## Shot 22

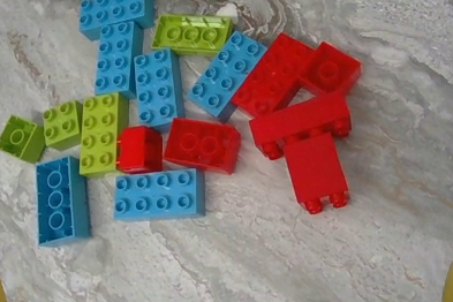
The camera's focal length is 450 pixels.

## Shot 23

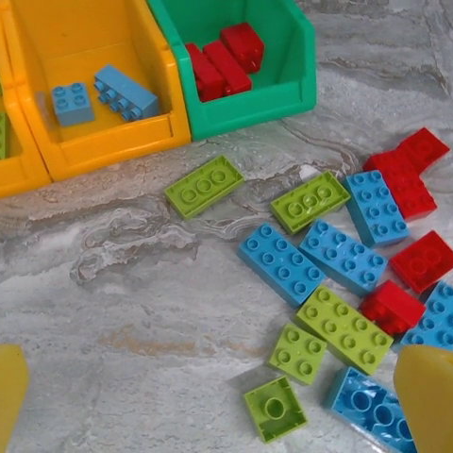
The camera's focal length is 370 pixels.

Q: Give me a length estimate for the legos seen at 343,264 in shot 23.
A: 2.5 inches.
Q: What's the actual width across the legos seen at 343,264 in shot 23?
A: It measures about 1.4 inches.
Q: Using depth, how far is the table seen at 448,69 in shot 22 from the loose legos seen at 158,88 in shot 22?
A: 8.2 inches or so.
